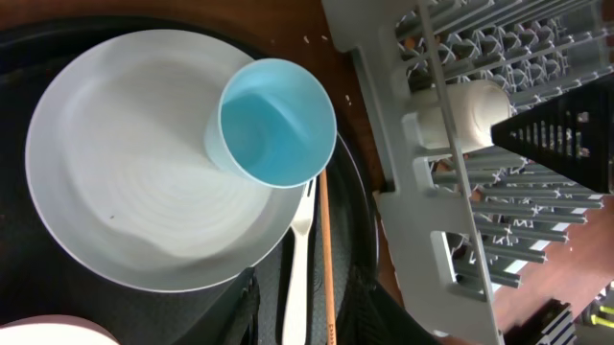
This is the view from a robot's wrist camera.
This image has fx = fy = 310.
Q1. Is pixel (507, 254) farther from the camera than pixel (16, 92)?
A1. Yes

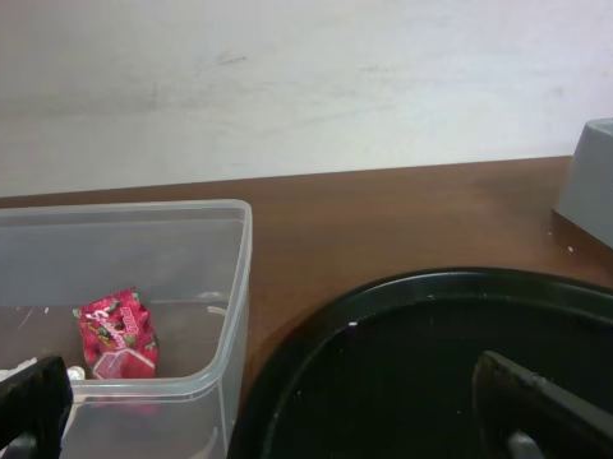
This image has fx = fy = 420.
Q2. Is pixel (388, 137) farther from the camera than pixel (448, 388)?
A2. Yes

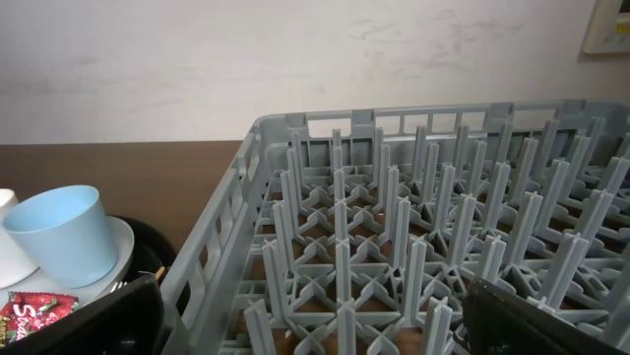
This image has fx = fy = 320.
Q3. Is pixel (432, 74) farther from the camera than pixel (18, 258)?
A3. Yes

